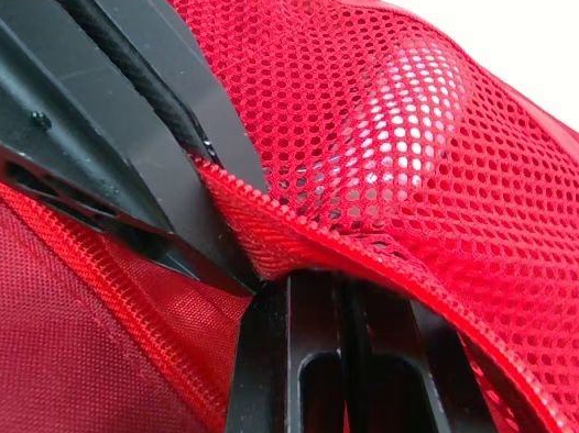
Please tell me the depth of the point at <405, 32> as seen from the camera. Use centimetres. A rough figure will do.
12 centimetres
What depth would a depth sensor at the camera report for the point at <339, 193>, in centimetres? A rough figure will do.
9 centimetres
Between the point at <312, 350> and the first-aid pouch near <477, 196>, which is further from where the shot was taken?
the first-aid pouch near <477, 196>
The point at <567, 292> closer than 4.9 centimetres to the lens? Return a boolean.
false
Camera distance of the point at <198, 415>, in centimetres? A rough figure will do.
9 centimetres
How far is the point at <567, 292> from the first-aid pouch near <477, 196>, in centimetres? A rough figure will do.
3 centimetres
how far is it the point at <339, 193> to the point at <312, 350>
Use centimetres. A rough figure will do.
4 centimetres
